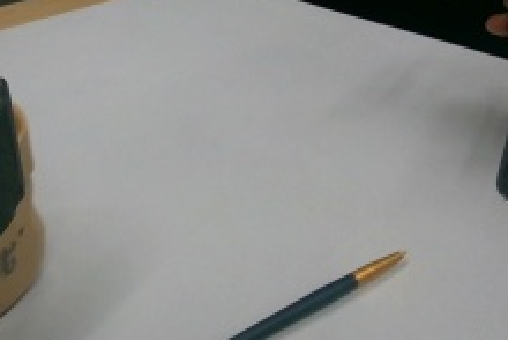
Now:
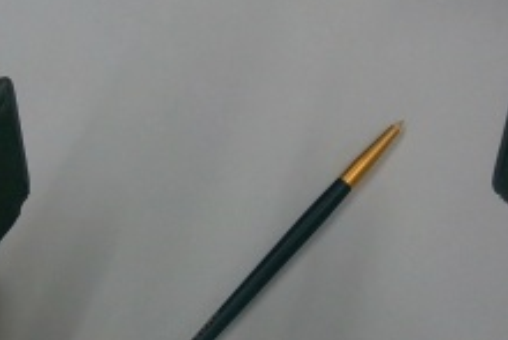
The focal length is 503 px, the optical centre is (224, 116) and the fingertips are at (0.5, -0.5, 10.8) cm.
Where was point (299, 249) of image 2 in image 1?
[308, 316]
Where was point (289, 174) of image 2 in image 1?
[308, 264]
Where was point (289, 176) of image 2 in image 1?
[308, 265]
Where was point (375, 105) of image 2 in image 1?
[384, 238]
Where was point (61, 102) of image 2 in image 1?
[124, 181]
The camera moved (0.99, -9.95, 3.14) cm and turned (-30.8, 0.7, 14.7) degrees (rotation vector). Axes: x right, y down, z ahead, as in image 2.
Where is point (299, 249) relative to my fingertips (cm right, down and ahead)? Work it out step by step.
Same point in image 1: (308, 316)
Lens distortion: small
Corrected for the turn = (308, 316) rotated by (30.8, -0.7, -14.7) degrees = (309, 12)
Disparity in y = 12 - 249 = -237 px
Pixels from centre = 12 - 116 = -104 px
Depth = (focal length · move down - pixels from centre · move ahead) / disparity = (503 · (-9.95) - (-104) · 3.14) / (-237) = (-5004.85 - (-326.56)) / (-237) = -4678.29 / (-237) = 19.7 cm
Right of the camera = (x - centre x) · depth / focal length = (299 - 224) · 19.7 / 503 = 2.9 cm
Down from the camera = (y - centre y) · depth / focal length = (249 - 116) · 19.7 / 503 = 5.2 cm
Offset = (right, down, depth) - fingertips = (2.9, 5.2, 19.7) - (0.5, -0.5, 10.8) = (2.4, 5.7, 8.9) cm
Between the fingers? no
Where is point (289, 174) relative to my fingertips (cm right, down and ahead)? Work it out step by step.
Same point in image 1: (308, 264)
Lens distortion: small
Corrected for the turn = (308, 264) rotated by (30.8, -0.7, -14.7) degrees = (301, -36)
Disparity in y = -36 - 174 = -210 px
Pixels from centre = -36 - 116 = -152 px
Depth = (focal length · move down - pixels from centre · move ahead) / disparity = (503 · (-9.95) - (-152) · 3.14) / (-210) = (-5004.85 - (-477.28)) / (-210) = -4527.57 / (-210) = 21.6 cm
Right of the camera = (x - centre x) · depth / focal length = (289 - 224) · 21.6 / 503 = 2.8 cm
Down from the camera = (y - centre y) · depth / focal length = (174 - 116) · 21.6 / 503 = 2.5 cm
Offset = (right, down, depth) - fingertips = (2.8, 2.5, 21.6) - (0.5, -0.5, 10.8) = (2.3, 3.0, 10.8) cm
Between the fingers? no
